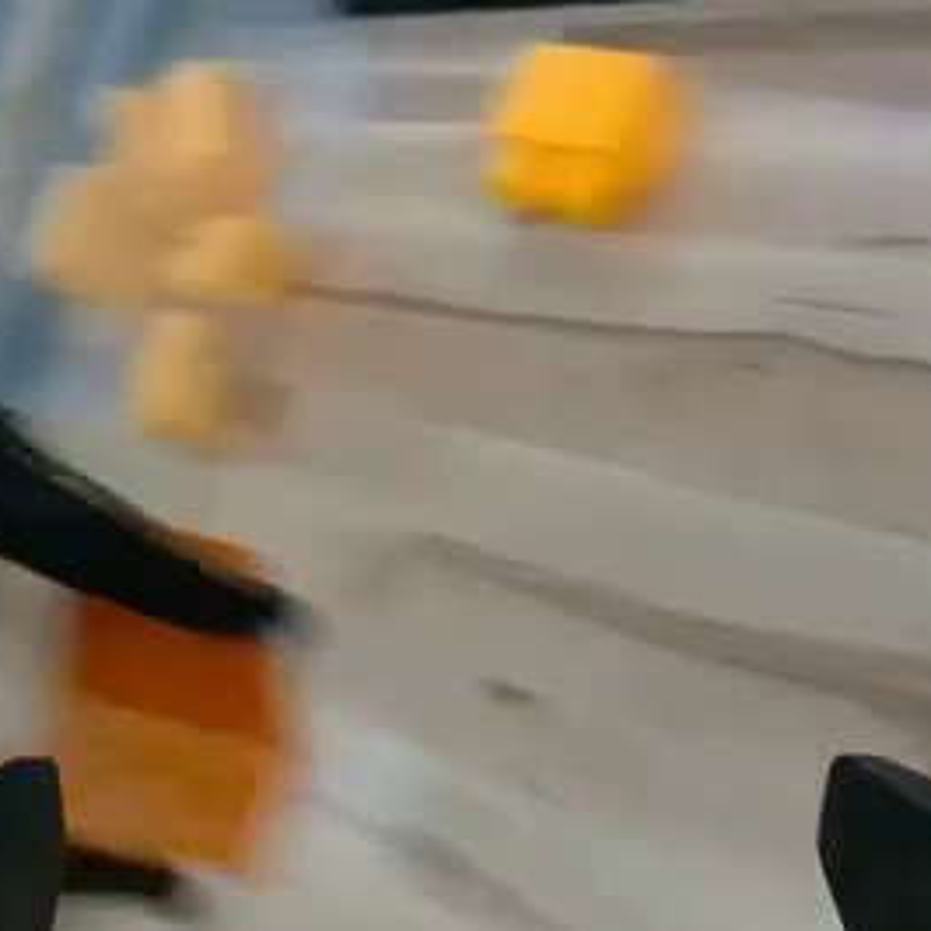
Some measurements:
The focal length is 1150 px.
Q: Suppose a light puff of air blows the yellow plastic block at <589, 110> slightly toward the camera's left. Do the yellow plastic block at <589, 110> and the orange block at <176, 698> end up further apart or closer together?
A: closer together
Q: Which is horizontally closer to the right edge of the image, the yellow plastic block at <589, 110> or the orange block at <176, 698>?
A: the yellow plastic block
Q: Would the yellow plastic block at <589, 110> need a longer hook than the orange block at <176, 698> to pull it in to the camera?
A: yes
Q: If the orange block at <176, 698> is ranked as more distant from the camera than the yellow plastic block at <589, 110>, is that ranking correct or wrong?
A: wrong
